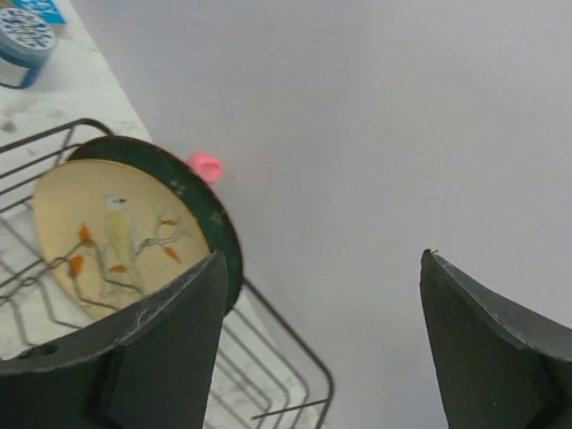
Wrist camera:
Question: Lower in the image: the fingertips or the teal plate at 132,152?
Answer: The fingertips are lower in the image.

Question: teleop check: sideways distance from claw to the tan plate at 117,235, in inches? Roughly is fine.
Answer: Best guess: 8 in to the left.

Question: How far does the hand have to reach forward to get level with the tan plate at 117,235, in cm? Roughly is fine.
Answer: Estimated 17 cm.

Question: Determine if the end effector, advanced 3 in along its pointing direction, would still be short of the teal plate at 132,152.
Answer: yes

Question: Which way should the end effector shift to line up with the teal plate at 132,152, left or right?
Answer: Left, I think.

